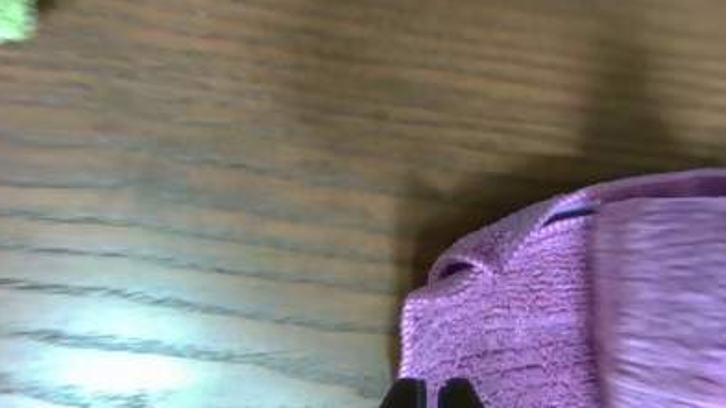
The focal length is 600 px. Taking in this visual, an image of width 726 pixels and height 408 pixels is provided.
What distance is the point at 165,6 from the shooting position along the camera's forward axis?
6.97 inches

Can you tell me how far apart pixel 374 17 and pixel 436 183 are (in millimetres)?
56

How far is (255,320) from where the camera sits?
0.196m

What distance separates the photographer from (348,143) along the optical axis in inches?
7.50

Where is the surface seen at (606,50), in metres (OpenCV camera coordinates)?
(0.084, -0.053, 0.197)

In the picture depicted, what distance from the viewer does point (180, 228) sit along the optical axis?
0.188 meters

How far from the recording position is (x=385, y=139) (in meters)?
0.192

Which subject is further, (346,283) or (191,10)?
(346,283)

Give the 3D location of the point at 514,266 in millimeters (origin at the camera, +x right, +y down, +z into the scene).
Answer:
(53, 22, 205)

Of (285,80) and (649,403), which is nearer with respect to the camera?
(285,80)

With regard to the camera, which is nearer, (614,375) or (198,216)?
(198,216)

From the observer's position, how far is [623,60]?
19.8 centimetres

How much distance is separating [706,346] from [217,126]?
0.193 metres

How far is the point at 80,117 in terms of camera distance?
0.179 metres

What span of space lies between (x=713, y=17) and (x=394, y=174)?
0.421ft

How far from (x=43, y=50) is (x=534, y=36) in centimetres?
14.6

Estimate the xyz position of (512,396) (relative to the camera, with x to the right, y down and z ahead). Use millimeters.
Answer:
(55, 70, 216)

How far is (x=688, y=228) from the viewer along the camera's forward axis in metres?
0.206

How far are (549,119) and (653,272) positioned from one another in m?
0.069

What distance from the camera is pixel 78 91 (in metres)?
0.178

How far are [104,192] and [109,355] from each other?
0.050 meters
